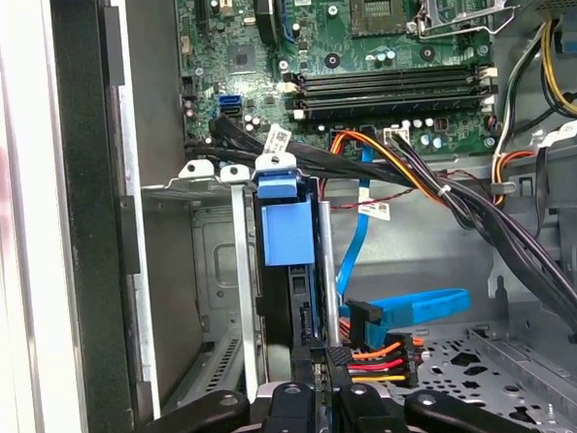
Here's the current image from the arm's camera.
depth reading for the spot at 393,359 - 17.6 cm.
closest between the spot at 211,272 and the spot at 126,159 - The spot at 126,159.
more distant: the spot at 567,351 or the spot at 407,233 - The spot at 407,233.
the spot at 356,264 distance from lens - 32.1 cm.
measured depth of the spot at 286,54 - 30.3 cm.
